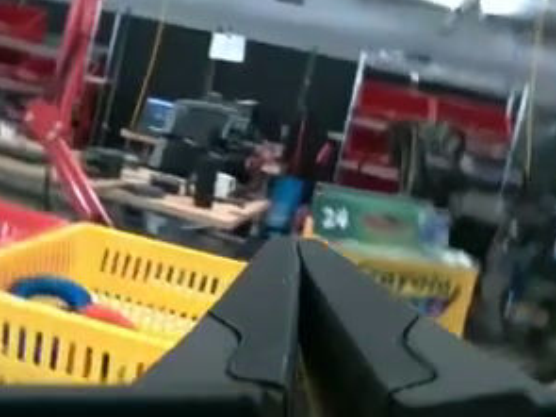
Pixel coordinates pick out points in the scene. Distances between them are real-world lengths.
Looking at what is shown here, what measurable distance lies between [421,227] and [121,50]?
4.81 meters

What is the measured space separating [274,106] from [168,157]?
2061 millimetres

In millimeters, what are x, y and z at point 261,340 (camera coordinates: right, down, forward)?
(-2, 15, 70)

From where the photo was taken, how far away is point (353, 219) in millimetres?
286

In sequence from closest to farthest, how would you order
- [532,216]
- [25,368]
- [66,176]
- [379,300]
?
[379,300], [25,368], [66,176], [532,216]

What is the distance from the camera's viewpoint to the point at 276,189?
12.030 feet

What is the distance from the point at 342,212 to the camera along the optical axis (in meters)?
0.29

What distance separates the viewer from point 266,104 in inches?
183.36

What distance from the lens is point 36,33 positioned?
13.665ft

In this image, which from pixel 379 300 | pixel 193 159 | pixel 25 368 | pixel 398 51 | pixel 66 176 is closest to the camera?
pixel 379 300

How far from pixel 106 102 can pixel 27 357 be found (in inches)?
188.32

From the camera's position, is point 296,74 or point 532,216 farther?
point 296,74

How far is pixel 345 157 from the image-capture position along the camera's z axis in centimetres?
453.8

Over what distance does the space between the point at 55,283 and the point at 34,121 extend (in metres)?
0.44

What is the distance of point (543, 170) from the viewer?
409.8 centimetres

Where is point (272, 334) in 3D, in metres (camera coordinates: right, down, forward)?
(-0.001, 0.014, 0.072)

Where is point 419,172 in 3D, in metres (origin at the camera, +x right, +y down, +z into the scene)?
(0.144, -0.038, 0.634)

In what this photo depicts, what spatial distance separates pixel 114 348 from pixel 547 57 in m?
4.57

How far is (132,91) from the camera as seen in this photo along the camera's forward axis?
186.66 inches

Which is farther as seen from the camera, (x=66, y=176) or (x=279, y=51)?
(x=279, y=51)

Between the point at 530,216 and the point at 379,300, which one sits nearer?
the point at 379,300

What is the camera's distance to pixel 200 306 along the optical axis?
37.4 cm
